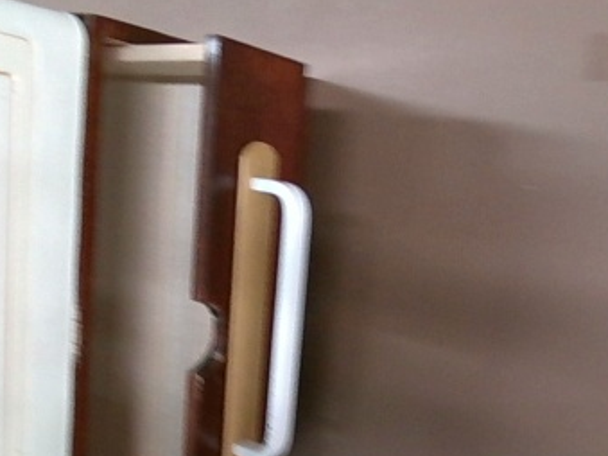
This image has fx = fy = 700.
Operator: depth from camera for the white bar handle @ (286, 322)
Robot: Around 0.402 m.
Operator: how far away is the surface at (395, 27) from the white bar handle @ (286, 322)
Robot: Approximately 0.232 m.
Operator: Could you check which is nearer to the camera, the surface at (2, 187) or the surface at (278, 43)?
Robot: The surface at (2, 187) is nearer.
Operator: Which is closer to where the photo was taken from, the surface at (95, 408) or the surface at (2, 148)?
Robot: The surface at (2, 148).
Operator: How much farther away does the surface at (395, 27) sit than the surface at (137, 85)?
Robot: Around 0.070 m, I think.
